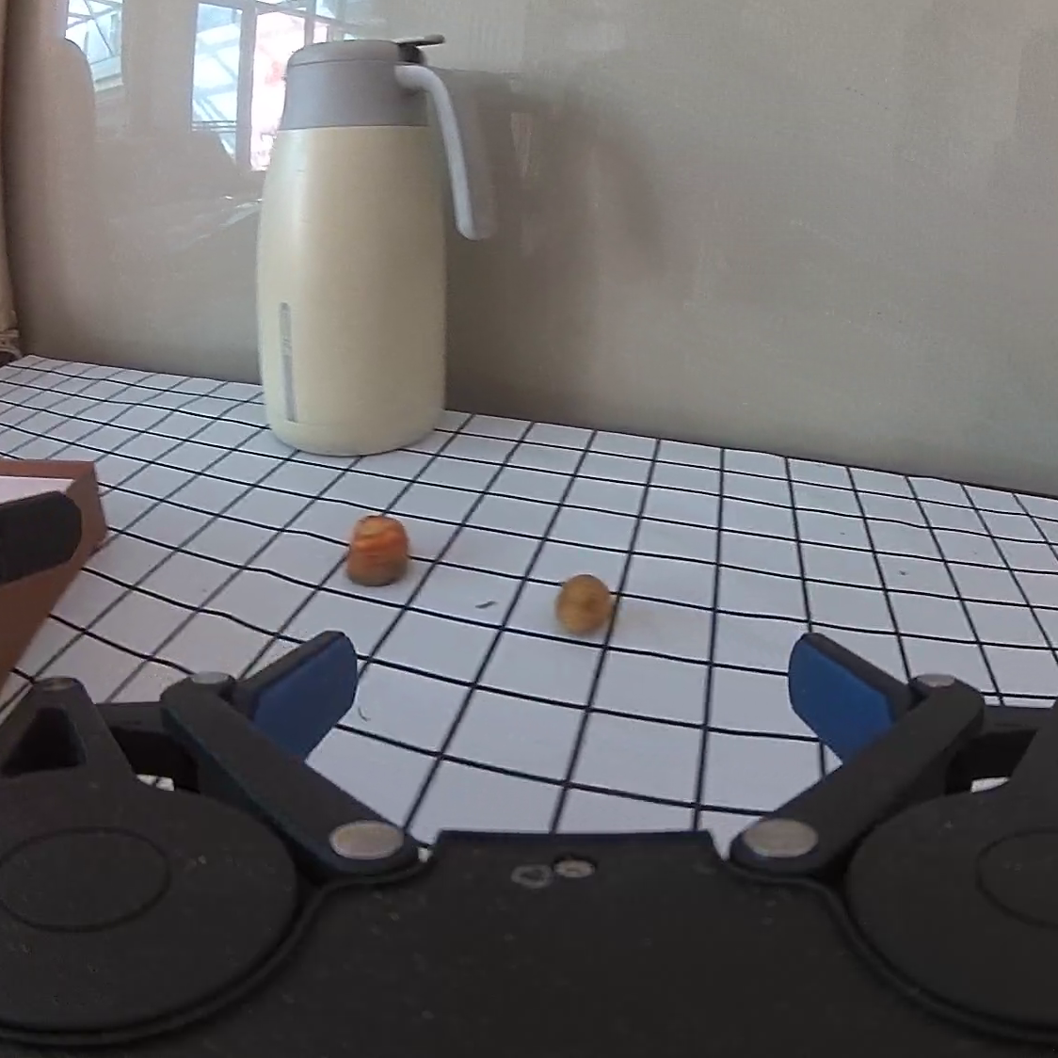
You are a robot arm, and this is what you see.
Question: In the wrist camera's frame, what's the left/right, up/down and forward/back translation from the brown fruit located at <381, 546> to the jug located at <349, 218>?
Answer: 4.5 cm left, 19.4 cm up and 6.6 cm forward

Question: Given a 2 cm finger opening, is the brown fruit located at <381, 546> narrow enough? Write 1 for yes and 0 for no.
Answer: 0

